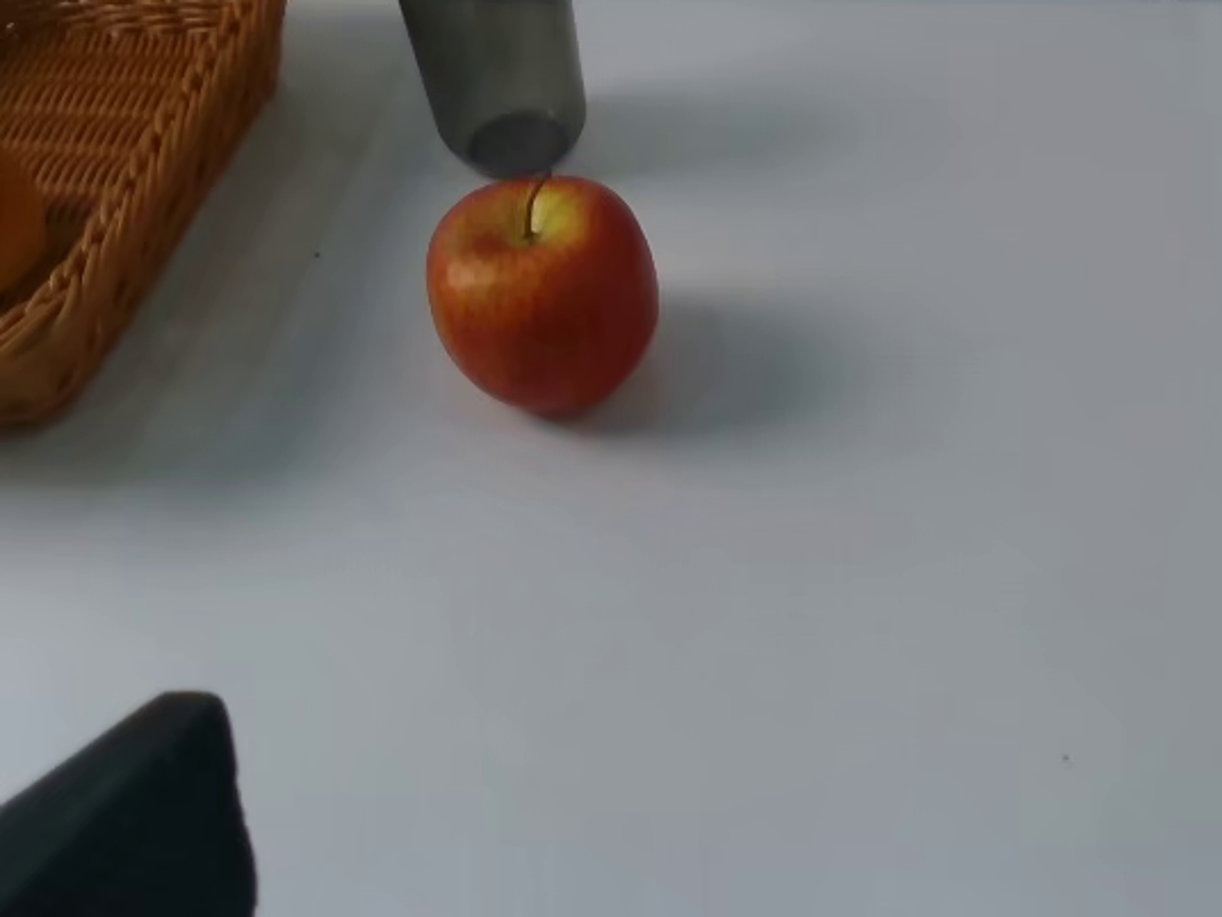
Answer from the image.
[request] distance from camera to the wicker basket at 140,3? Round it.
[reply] Approximately 64 cm.
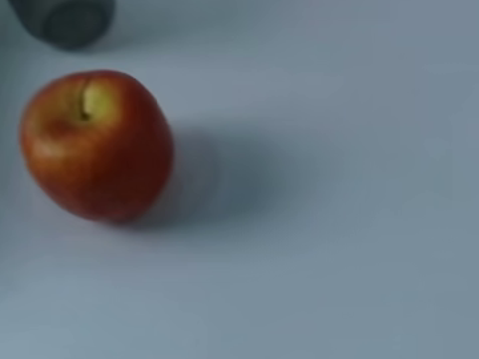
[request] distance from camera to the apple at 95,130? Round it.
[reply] Approximately 41 cm.
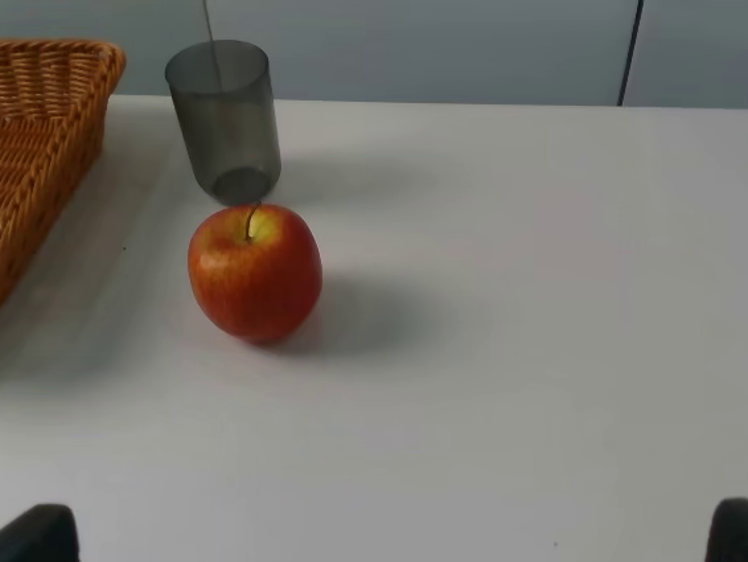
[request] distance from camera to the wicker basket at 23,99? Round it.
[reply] Approximately 64 cm.
